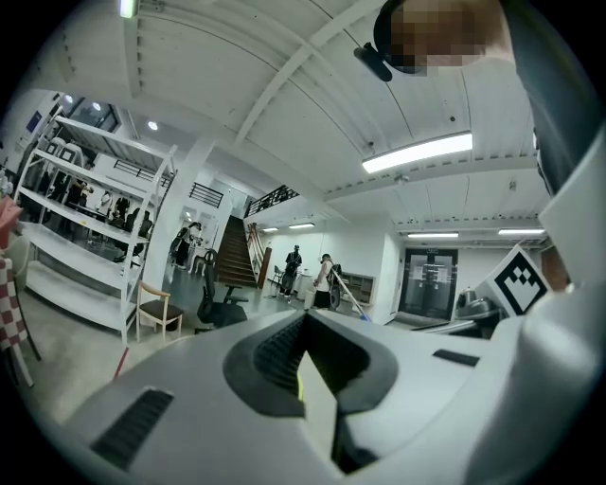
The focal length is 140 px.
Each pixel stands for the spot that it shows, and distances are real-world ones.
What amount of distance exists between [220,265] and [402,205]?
14.757ft

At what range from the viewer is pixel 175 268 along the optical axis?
3.028m

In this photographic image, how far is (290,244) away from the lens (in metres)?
5.093

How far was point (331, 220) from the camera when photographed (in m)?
4.181

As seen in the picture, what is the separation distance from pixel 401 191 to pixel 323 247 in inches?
97.87

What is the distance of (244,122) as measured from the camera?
4.441ft

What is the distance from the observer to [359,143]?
1527mm

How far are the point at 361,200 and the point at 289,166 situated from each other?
1.620 metres

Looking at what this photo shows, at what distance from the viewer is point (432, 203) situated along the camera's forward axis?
7.065 feet

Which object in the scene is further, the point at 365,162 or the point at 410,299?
the point at 410,299

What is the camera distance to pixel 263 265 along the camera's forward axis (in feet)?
12.948

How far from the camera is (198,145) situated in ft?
4.658

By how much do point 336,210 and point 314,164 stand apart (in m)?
1.319

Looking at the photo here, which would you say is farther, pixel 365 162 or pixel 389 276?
pixel 389 276

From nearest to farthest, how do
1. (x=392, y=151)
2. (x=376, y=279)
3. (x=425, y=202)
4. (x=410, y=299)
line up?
(x=392, y=151) → (x=425, y=202) → (x=376, y=279) → (x=410, y=299)

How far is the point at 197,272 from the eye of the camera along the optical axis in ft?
11.150

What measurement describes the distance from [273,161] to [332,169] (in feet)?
3.235

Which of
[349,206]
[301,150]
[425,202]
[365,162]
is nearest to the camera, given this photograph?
[365,162]

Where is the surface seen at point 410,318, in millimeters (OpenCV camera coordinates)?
(3581, 2566, 3790)

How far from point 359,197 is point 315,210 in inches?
53.57

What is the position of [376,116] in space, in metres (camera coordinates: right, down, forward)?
(0.763, -1.316, 1.113)

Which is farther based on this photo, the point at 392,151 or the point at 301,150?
the point at 301,150

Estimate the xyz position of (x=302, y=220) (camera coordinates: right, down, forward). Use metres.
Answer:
(-0.032, -0.733, 4.686)
